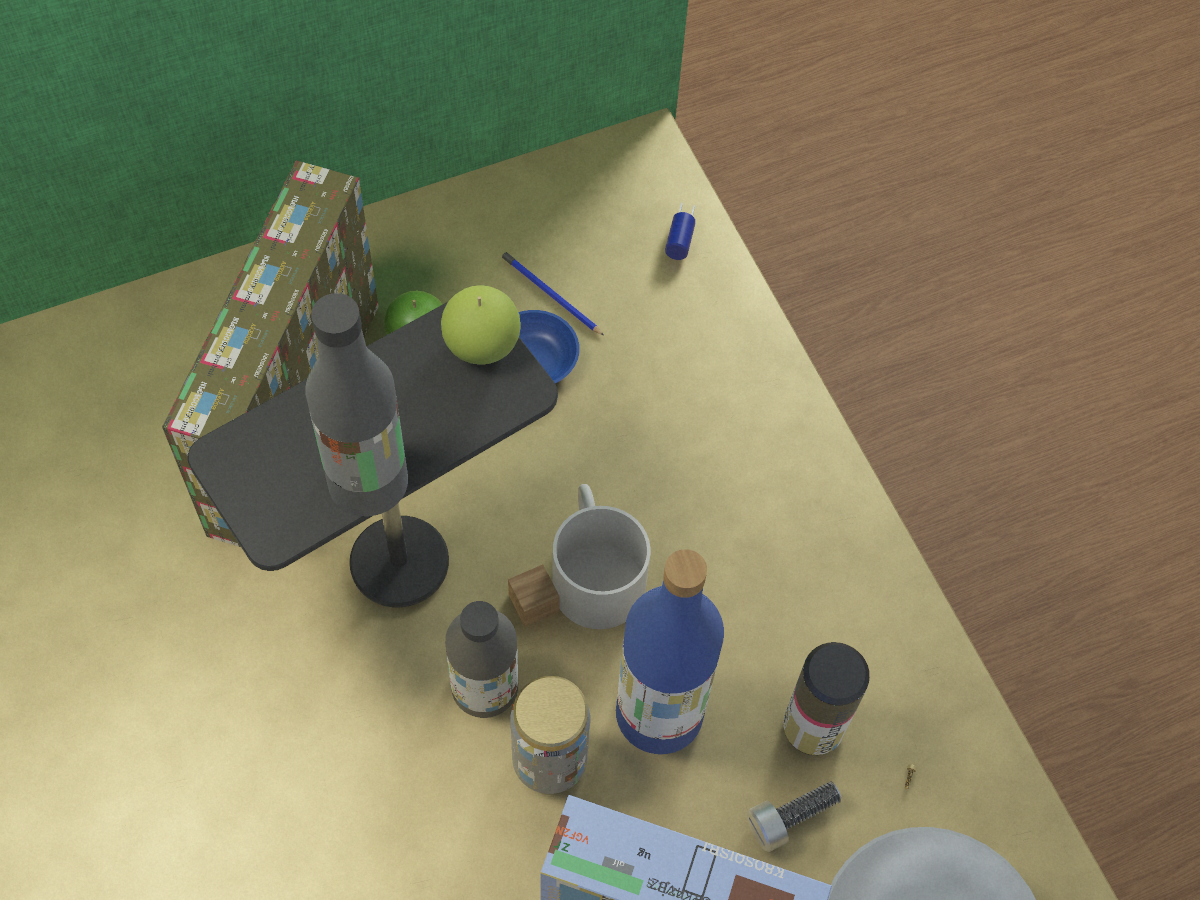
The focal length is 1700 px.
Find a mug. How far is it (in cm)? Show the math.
Pixel: (599, 563)
Edge pixels: (572, 620), (625, 512)
Apparent size = √((625 - 572)² + (620 - 512)²) = 120 px
Physical size ≈ 10.5 cm
Depth = focal length · physical size / apparent size = 1700 · 10.5 / 120 = 148.8 cm
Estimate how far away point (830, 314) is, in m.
2.780
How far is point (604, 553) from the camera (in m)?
1.531
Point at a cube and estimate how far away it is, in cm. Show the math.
Pixel: (533, 595)
Edge pixels: (523, 573), (544, 616)
Apparent size = √((544 - 523)² + (616 - 573)²) = 48 px
Physical size ≈ 4.2 cm
Depth = focal length · physical size / apparent size = 1700 · 4.2 / 48 = 148.8 cm
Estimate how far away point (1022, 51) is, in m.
3.058
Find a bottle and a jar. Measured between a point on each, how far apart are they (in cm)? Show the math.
Bottle: pixel (482, 660), depth ≈ 135.8 cm
Jar: pixel (550, 734), depth ≈ 132.4 cm
Difference in the image plane ≈ 7.7 cm
Depth difference = 135.8 - 132.4 = 3.4 cm
Distance = √(difference in the image plane² + depth difference²) = √(7.7² + 3.4²) = 8.4 cm
